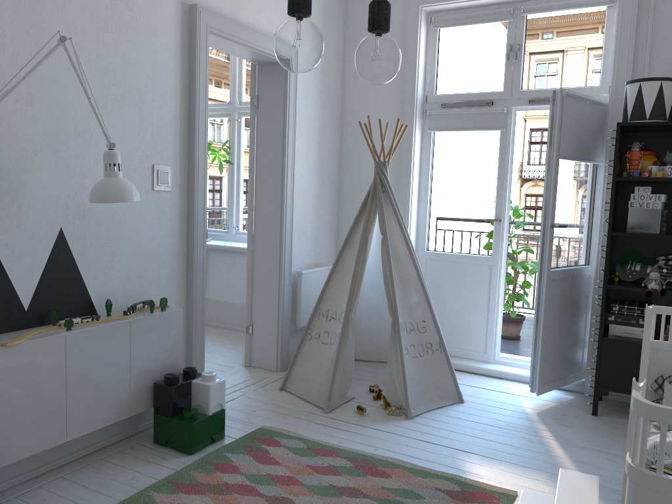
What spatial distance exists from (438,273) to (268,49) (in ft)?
6.51

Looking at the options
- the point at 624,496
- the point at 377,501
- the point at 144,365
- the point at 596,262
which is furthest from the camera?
the point at 596,262

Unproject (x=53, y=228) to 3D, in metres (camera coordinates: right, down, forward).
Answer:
(-1.19, -0.12, 2.45)

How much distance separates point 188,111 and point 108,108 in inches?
20.2

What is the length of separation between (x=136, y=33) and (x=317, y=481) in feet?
7.19

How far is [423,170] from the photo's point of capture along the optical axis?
433cm

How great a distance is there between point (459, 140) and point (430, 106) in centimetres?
34

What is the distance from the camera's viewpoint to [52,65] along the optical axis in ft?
7.81

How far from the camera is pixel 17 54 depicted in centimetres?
225

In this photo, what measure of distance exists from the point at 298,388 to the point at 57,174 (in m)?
1.86

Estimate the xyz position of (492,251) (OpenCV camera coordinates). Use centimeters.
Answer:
(111, -4, 413)

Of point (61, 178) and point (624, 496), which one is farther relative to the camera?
point (61, 178)

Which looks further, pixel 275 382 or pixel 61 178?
pixel 275 382

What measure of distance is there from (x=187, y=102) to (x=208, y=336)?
2.37m

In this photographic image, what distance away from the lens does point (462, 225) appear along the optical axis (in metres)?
4.23

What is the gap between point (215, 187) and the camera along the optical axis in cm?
563

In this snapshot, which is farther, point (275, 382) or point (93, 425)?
point (275, 382)

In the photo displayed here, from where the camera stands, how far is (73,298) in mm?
2560

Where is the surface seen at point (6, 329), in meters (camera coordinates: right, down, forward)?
(-1.31, 0.29, 2.30)

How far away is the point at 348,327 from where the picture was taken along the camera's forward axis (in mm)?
3412

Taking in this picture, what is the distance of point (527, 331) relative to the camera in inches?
212

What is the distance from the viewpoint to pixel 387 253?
137 inches

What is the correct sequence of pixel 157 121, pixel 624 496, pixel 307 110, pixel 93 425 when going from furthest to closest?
1. pixel 307 110
2. pixel 157 121
3. pixel 93 425
4. pixel 624 496
